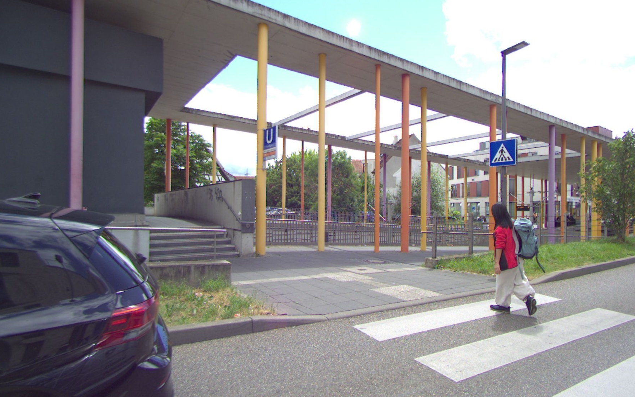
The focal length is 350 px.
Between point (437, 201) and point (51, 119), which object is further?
point (437, 201)

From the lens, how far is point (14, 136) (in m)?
7.68

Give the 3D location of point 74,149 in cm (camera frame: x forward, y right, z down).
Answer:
(783, -540, -106)

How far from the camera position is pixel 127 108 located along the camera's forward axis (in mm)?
8933

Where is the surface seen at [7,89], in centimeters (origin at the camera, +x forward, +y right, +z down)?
(770, -676, -227)

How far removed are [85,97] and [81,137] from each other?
37.4 inches

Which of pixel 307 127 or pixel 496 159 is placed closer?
pixel 496 159

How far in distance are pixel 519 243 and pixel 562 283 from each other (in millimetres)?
2957

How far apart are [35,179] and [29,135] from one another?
0.95m

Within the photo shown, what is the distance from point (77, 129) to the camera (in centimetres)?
794

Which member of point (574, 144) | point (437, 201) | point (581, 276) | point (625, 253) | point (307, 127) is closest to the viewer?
point (581, 276)

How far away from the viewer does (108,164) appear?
8.71 m

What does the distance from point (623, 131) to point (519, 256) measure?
12203 mm

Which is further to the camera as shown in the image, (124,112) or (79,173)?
(124,112)

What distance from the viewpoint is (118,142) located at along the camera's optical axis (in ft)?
28.9

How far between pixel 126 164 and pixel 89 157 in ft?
2.57

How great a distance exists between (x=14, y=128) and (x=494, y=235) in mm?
9699

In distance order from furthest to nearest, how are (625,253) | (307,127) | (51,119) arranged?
(307,127)
(625,253)
(51,119)

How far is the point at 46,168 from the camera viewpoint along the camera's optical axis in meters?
8.01

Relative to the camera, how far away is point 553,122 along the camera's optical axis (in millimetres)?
19560

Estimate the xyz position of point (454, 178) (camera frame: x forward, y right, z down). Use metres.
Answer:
(76.68, 29.78, -4.06)

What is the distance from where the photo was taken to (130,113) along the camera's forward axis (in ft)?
29.5

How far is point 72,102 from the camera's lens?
777 centimetres
